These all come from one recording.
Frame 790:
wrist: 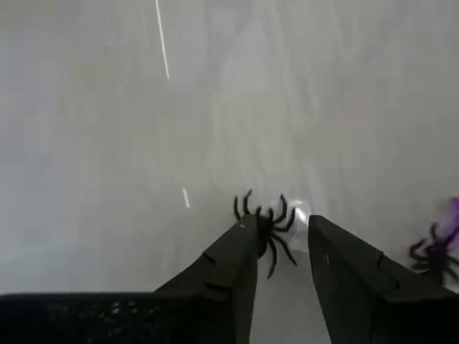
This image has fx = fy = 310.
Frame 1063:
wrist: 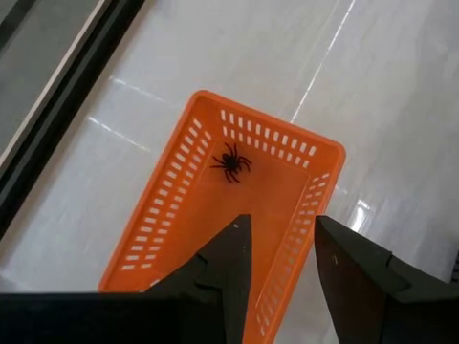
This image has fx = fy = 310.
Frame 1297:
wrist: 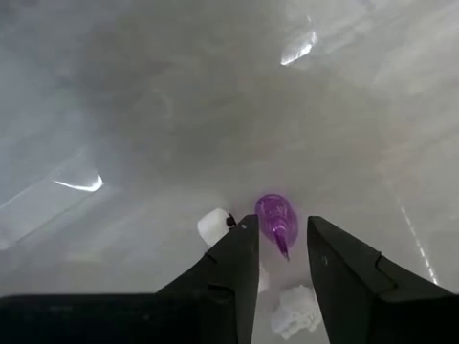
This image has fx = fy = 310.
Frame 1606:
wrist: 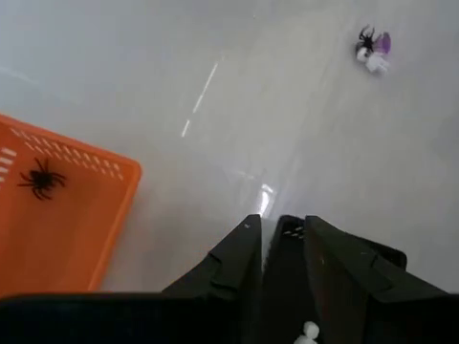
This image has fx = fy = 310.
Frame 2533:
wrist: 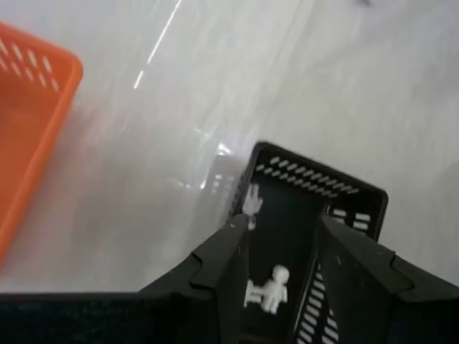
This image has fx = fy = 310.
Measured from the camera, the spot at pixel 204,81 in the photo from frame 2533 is ten inches away.
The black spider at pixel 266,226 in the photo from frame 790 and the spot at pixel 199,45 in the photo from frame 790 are three inches apart.
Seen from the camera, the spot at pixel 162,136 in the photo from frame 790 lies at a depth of five inches.
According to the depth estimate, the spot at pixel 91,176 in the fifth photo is nine inches from the camera.
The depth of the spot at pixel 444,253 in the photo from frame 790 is four inches.
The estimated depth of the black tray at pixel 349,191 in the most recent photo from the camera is nine inches.
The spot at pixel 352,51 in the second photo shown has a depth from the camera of eleven inches.
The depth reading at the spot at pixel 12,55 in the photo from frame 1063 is fifty-three inches.
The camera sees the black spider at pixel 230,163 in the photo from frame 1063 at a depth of ten inches.
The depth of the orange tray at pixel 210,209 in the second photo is ten inches.
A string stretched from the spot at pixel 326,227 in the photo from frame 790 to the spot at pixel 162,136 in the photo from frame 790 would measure three inches.
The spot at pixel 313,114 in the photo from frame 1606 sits twelve inches from the camera.
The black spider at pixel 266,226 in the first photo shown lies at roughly five inches from the camera.
